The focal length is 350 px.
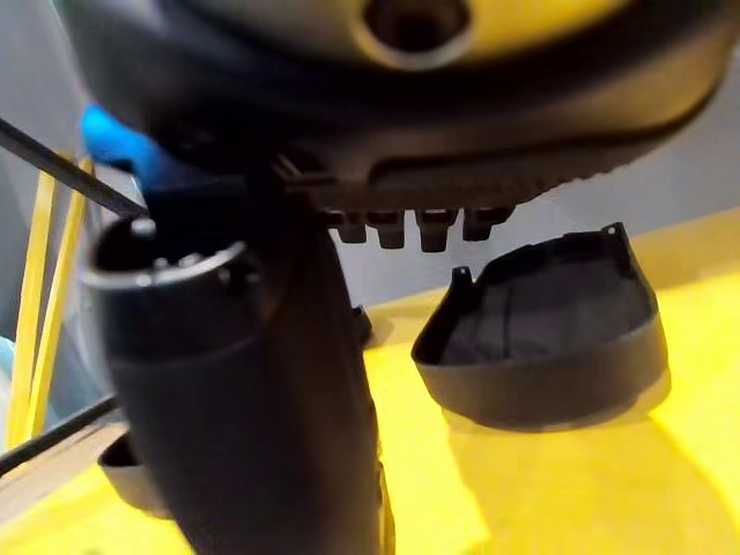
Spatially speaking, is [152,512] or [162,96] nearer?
[162,96]

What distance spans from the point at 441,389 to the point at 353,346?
121mm

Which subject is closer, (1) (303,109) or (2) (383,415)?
(1) (303,109)

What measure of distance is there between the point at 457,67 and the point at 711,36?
0.120 feet

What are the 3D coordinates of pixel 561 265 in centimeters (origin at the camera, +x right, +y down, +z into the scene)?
(15.4, -1.6, 29.4)

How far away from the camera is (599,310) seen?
23.8 centimetres

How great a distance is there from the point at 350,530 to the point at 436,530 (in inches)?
3.19

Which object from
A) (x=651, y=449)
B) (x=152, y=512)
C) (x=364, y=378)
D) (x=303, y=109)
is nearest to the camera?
(x=303, y=109)

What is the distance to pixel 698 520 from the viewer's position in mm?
99

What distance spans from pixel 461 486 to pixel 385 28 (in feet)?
0.515

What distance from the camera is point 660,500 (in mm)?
109

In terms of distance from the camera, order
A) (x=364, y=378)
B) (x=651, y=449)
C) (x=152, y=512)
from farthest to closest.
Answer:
(x=152, y=512), (x=651, y=449), (x=364, y=378)

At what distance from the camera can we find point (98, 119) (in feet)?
0.203

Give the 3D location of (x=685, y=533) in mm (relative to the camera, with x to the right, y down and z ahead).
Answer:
(88, 71, 97)

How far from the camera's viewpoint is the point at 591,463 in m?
0.132

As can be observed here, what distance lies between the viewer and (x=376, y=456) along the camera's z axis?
0.078 metres

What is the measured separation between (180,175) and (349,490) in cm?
6.3

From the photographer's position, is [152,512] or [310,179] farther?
[152,512]

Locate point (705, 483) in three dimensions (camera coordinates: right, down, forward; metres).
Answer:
(0.104, 0.063, 0.108)

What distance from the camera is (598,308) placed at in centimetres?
24.1

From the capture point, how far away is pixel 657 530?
0.333ft

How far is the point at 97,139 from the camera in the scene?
0.205 ft

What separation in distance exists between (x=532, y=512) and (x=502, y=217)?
0.335 ft
